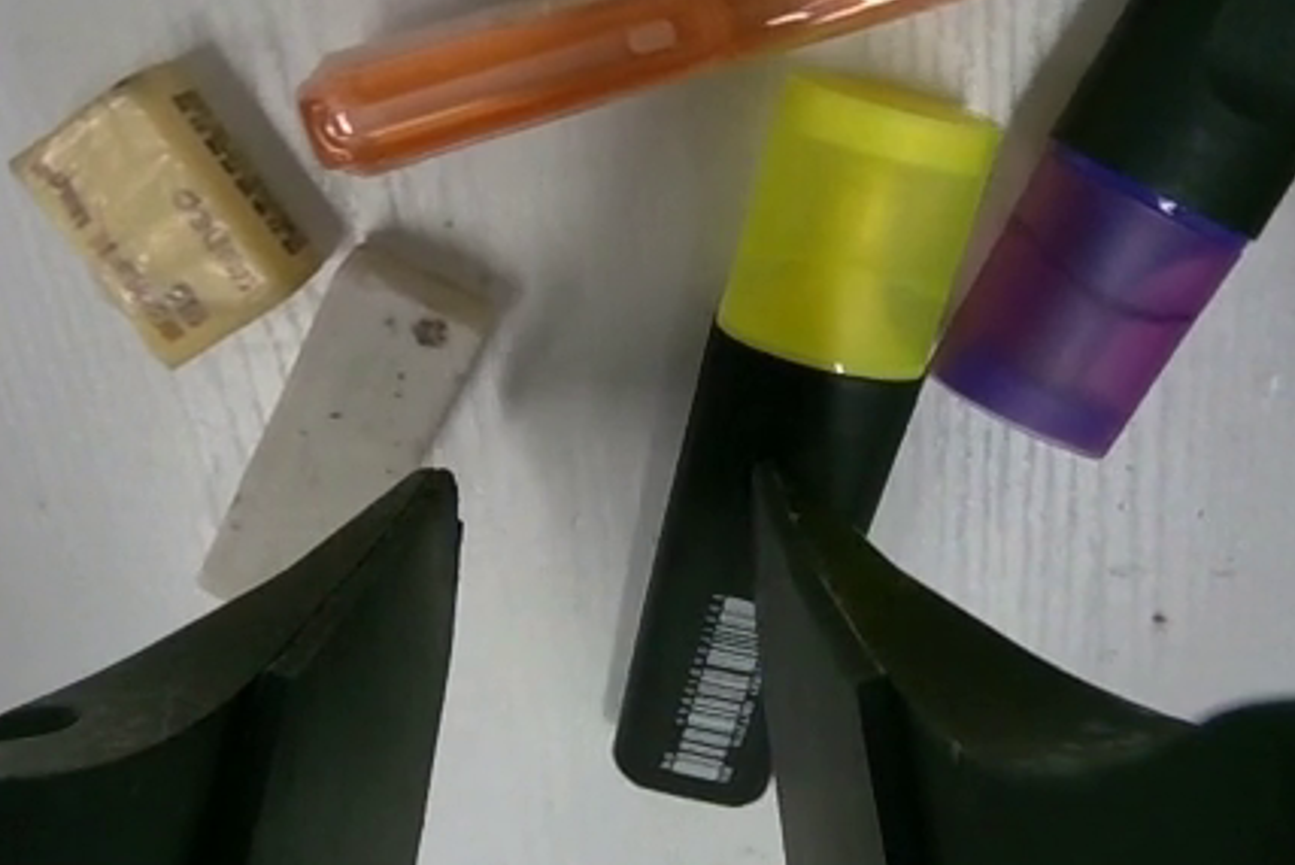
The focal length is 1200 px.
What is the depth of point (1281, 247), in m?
0.150
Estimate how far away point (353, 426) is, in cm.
15.6
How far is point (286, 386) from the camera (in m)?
0.155
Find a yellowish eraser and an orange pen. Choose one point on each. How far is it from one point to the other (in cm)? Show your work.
Yellowish eraser: at (144, 183), depth ~ 14.4 cm
Orange pen: at (495, 71), depth ~ 12.9 cm
Offset in the image plane ~ 4.5 cm
Depth offset = 14.4 - 12.9 = 1.5 cm
Straight-line distance = sqrt(offset in the image plane**2 + depth offset**2) = sqrt(4.5**2 + 1.5**2) = 4.7 cm
